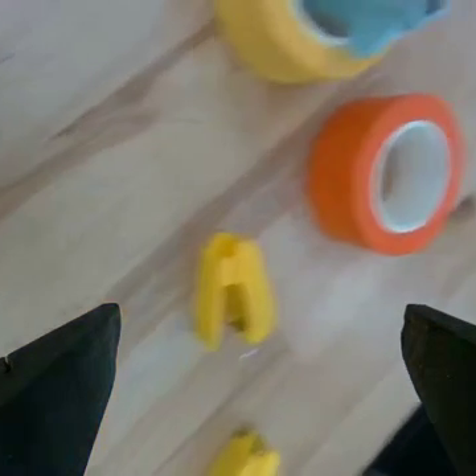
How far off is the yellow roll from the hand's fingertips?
7.9 centimetres
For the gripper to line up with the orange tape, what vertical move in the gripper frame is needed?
3.1 centimetres up
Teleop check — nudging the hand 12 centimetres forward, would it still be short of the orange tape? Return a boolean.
false
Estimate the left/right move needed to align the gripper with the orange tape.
4.1 centimetres right
